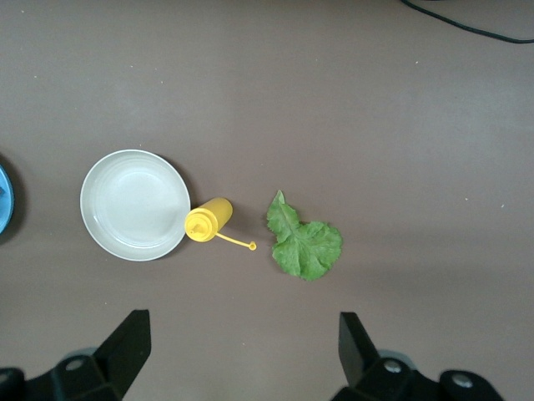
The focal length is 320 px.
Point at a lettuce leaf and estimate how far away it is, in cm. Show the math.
Pixel: (306, 250)
Edges: (268, 221), (331, 264)
Size in pixels = √((331 - 268)² + (264 - 221)²) = 76 px
Physical size ≈ 14.0 cm
Distance from the camera = focal length × physical size / size in pixels = 320 × 14.0 / 76 = 58.9 cm
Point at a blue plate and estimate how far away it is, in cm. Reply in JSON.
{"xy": [6, 190], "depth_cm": 57.9}
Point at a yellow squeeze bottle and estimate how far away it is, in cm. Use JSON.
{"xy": [204, 220], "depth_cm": 43.6}
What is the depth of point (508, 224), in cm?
56.6
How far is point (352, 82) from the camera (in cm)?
54.2
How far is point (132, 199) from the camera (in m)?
0.58
